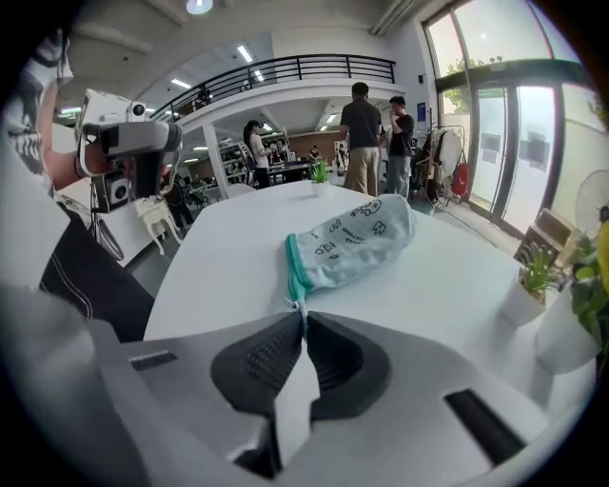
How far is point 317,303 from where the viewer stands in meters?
0.148

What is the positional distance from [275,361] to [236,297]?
121 millimetres

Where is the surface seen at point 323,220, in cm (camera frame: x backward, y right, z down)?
(-32.0, 4.2, -4.7)

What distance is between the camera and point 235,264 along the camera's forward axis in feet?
0.737

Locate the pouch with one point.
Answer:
(352, 242)

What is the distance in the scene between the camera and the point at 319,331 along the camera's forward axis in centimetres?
8.4

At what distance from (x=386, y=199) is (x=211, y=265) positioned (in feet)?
0.988

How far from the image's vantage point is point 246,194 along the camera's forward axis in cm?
70.1

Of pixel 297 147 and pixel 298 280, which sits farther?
pixel 297 147

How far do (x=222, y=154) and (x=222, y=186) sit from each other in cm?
102.4

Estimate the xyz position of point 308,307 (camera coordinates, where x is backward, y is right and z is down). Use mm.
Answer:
(-146, 5, 72)

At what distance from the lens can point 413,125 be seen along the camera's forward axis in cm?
131.1

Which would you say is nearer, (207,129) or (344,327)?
(344,327)

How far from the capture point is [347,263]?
0.169 metres

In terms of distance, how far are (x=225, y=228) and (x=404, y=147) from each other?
7.590 ft

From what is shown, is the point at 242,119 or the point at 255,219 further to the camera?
the point at 242,119

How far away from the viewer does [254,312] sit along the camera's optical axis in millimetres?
145

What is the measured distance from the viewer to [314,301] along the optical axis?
15.2 cm
